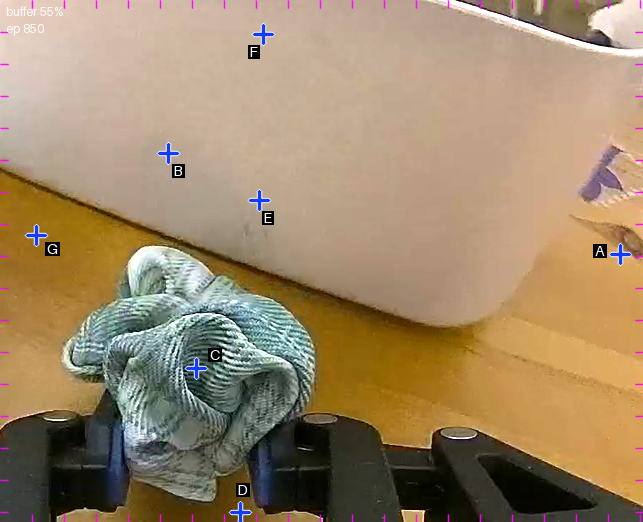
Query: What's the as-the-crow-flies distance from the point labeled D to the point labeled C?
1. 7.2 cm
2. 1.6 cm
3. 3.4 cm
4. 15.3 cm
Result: 1. 7.2 cm
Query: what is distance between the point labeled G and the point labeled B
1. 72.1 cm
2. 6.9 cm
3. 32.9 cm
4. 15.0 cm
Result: 2. 6.9 cm
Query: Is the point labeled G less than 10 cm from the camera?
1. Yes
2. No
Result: 2. No
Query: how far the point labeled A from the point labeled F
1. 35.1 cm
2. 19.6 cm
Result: 2. 19.6 cm
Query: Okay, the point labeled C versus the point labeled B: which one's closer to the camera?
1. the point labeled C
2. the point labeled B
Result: 1. the point labeled C
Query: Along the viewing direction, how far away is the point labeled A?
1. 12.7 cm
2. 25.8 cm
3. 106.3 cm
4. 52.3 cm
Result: 2. 25.8 cm
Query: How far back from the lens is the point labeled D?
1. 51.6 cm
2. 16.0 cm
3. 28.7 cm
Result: 2. 16.0 cm
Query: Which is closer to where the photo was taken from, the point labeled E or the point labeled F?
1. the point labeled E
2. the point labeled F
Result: 2. the point labeled F
